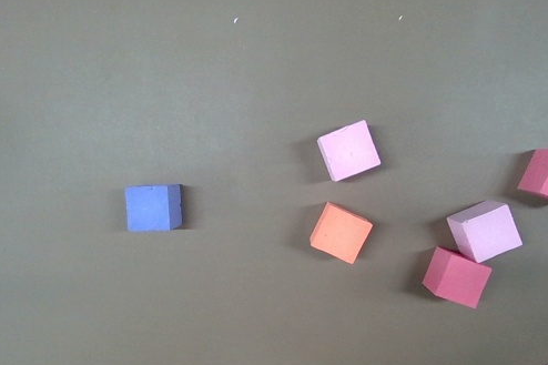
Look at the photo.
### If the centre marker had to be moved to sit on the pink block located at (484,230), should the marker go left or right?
Right.

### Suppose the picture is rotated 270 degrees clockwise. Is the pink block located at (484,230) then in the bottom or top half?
Top.

